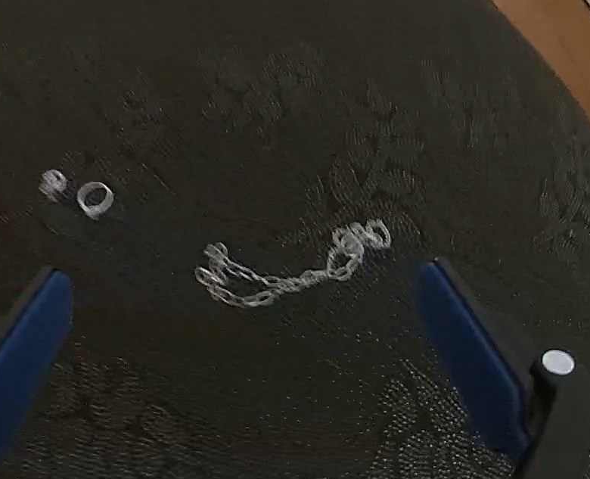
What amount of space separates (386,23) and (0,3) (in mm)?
343

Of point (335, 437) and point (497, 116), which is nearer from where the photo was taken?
point (335, 437)

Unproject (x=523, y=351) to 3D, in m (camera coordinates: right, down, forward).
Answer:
(0.046, 0.024, 0.084)

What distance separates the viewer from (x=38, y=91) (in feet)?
0.896

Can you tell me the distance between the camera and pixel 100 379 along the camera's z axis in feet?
0.678

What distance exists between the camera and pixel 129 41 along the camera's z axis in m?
0.302

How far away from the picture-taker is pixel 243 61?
305 mm

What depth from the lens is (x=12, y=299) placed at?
0.704 ft

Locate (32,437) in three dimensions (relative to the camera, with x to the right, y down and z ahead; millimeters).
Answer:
(-122, 105, 187)

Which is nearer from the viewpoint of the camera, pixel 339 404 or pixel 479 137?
pixel 339 404

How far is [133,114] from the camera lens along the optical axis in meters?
0.275

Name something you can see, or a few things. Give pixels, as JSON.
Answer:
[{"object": "chain", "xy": [312, 278]}, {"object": "rings", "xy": [54, 185]}]

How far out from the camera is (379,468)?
205mm

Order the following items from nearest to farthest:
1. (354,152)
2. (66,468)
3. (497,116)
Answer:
(66,468), (354,152), (497,116)

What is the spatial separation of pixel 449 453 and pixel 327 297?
0.108 m

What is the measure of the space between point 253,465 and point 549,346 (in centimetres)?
17.5

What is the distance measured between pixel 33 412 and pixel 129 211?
4.86 inches

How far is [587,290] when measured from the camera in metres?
0.258
